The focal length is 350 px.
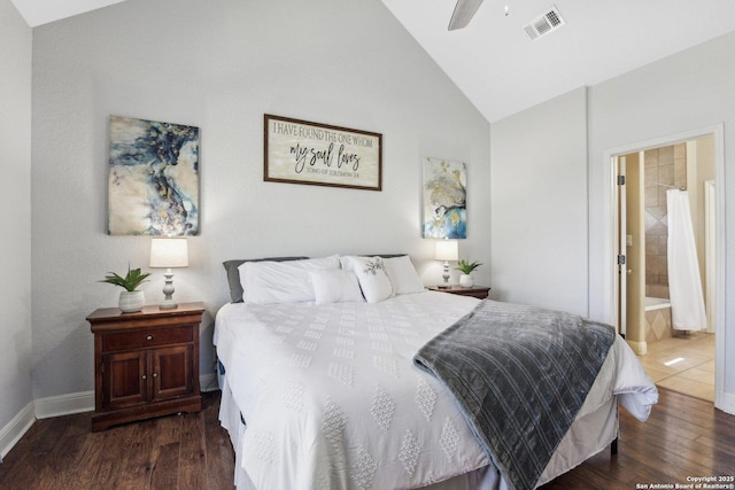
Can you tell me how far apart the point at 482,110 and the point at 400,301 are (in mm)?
2906

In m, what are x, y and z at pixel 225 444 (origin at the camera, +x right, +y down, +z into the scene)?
(-0.84, 1.19, 2.10)

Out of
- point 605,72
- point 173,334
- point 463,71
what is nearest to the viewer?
point 173,334

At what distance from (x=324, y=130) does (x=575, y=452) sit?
3.09 m

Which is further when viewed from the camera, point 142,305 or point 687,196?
point 687,196

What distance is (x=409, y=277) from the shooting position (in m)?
3.38

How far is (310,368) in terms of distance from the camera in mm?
1297

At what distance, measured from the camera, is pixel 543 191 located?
3914mm

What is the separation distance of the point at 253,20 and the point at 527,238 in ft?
11.7

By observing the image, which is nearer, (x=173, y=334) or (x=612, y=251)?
(x=173, y=334)

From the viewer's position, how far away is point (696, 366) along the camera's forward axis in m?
3.38

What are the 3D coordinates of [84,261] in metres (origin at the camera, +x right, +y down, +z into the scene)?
(-2.07, 0.12, 2.59)

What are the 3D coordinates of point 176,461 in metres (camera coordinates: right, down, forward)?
(-1.04, 1.18, 1.93)

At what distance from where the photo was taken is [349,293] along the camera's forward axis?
9.27 ft

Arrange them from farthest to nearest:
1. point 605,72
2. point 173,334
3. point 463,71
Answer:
point 463,71 → point 605,72 → point 173,334

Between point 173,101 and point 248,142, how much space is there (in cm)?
63

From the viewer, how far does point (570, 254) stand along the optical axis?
365cm

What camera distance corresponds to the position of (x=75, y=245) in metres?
2.56

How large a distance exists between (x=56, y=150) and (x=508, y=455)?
130 inches

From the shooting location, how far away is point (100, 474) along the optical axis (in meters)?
1.82

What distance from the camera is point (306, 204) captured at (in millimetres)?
3381

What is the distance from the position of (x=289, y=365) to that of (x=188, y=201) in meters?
2.08

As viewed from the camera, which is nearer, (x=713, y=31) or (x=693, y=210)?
(x=713, y=31)
